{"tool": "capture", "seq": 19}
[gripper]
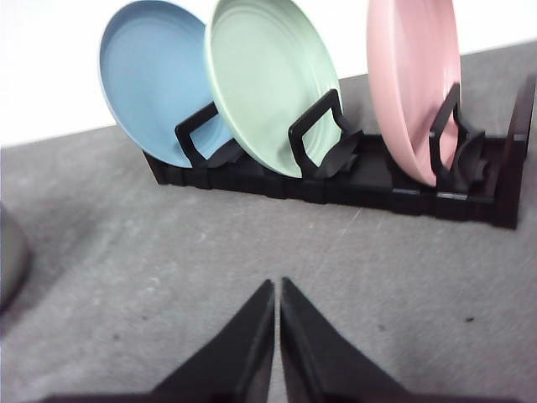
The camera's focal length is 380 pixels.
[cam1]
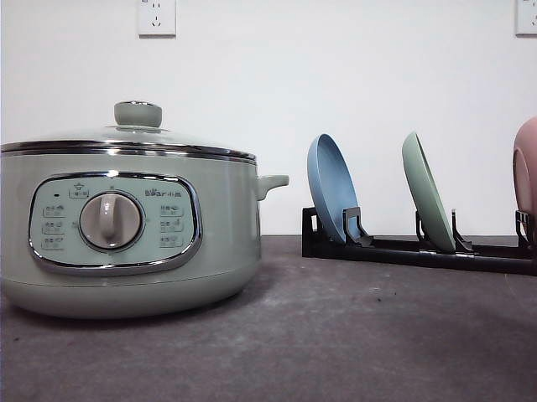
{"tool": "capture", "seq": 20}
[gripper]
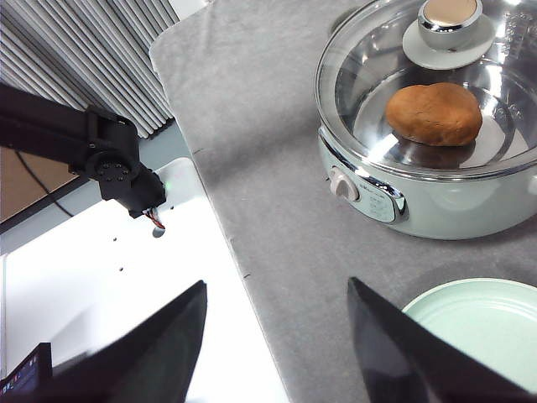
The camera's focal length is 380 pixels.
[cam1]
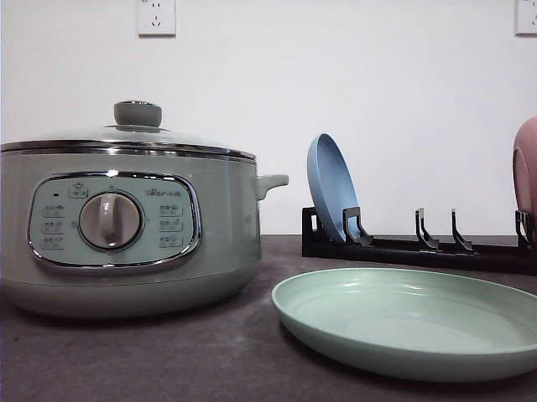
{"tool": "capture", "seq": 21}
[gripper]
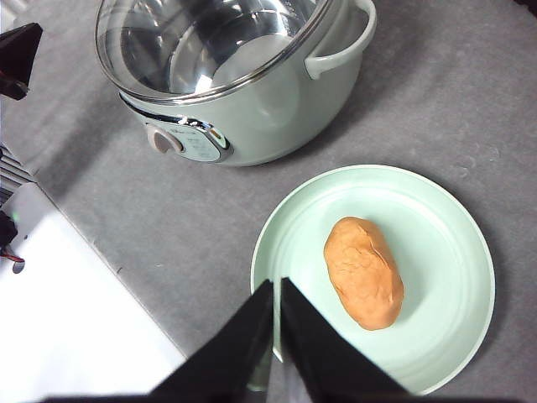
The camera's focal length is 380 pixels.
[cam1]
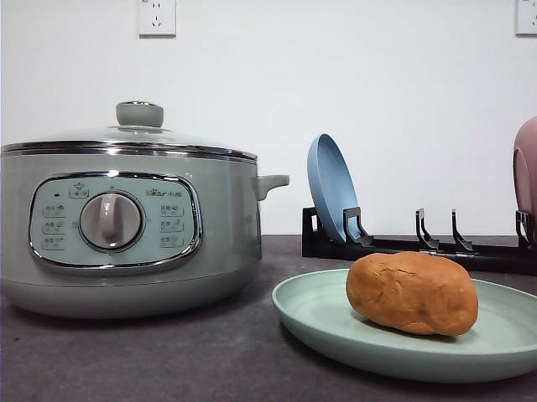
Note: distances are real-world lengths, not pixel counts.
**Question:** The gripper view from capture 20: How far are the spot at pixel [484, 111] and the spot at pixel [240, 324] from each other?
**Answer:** Best guess: 364 millimetres.

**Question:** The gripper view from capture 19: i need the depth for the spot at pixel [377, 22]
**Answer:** I'd say 243 millimetres.

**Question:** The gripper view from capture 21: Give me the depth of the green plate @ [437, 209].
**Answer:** 331 millimetres.

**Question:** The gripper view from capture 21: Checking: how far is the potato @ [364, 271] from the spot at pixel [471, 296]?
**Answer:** Somewhere around 89 millimetres.

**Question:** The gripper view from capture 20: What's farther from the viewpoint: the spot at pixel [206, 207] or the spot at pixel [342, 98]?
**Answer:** My answer is the spot at pixel [206, 207].

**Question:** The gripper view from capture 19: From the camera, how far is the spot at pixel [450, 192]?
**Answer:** Around 307 millimetres.

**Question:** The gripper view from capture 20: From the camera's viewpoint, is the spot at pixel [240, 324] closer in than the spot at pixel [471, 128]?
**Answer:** no

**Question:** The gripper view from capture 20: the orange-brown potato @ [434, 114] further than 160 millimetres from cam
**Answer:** yes

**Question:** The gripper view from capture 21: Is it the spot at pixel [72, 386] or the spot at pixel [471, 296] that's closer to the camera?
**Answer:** Looks like the spot at pixel [471, 296].

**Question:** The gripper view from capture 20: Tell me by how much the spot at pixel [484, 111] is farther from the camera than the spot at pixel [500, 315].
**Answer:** 80 millimetres behind.

